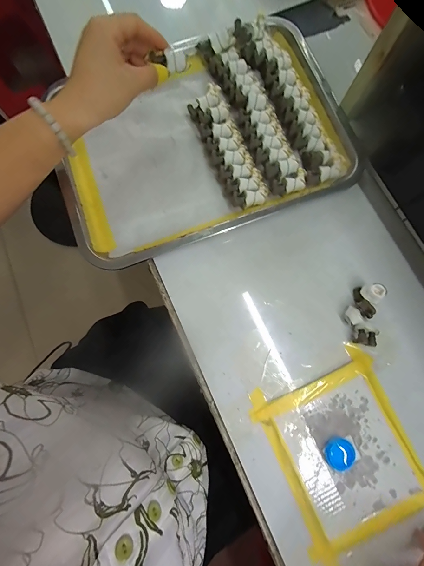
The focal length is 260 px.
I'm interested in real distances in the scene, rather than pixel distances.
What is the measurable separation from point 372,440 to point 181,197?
34.0 cm

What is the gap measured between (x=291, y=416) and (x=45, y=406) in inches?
9.17

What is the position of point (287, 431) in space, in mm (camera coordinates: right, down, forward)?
(79, 155, 276)

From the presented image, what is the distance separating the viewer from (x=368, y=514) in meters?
0.261

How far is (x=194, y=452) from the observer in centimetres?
30.7

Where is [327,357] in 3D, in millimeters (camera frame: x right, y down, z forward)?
(128, 81, 290)

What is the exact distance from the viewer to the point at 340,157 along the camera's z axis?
1.010 feet

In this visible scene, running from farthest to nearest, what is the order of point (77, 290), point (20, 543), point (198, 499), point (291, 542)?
1. point (77, 290)
2. point (198, 499)
3. point (291, 542)
4. point (20, 543)

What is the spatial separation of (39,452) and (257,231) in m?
0.277

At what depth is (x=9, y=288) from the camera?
98.8 cm

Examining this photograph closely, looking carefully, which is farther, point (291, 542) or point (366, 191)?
point (366, 191)

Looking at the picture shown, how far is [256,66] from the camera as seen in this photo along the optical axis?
1.110 ft

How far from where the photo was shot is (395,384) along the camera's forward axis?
0.286 m

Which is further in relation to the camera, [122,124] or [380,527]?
[122,124]

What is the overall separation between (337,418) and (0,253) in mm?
1225

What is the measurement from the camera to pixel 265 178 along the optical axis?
319 millimetres

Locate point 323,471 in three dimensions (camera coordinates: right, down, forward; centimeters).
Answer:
(11.4, 19.2, 26.8)

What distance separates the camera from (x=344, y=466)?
26.7cm

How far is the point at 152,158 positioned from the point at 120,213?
80mm

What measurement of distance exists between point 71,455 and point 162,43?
1.277ft

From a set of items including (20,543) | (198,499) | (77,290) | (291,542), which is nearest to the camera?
(20,543)

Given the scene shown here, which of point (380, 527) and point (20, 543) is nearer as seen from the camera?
point (20, 543)

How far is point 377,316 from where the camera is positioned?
0.294m
